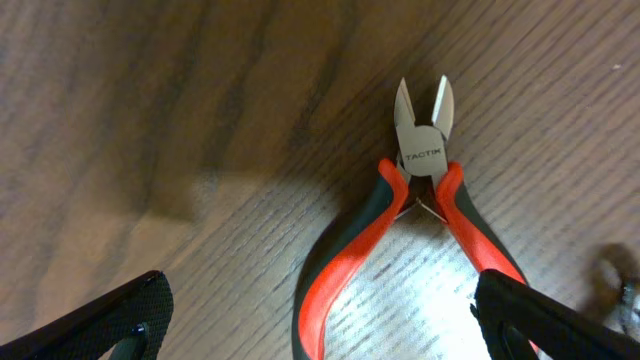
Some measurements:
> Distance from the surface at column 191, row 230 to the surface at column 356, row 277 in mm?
about 63 millimetres
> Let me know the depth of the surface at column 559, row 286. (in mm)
about 112 millimetres
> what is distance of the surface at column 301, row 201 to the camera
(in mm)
about 112 millimetres
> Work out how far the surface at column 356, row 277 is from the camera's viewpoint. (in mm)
about 117 millimetres
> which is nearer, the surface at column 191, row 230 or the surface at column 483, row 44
the surface at column 483, row 44
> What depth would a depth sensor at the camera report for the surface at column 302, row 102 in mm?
about 104 millimetres
